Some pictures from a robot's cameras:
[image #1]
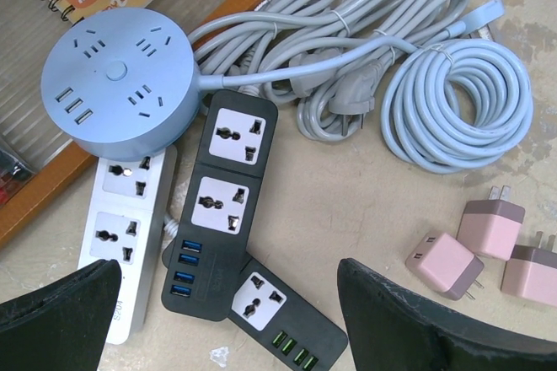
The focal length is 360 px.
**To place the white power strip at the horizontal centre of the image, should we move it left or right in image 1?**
Right.

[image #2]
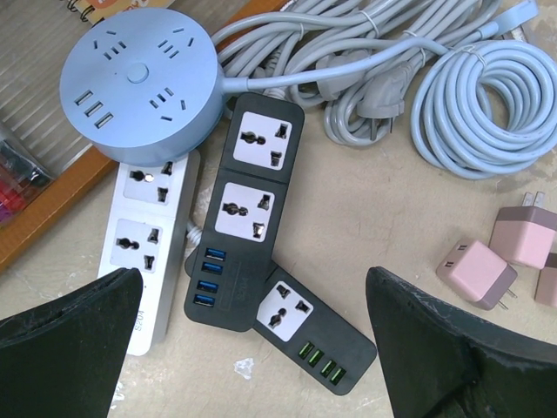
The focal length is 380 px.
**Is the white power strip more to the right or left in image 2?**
Left.

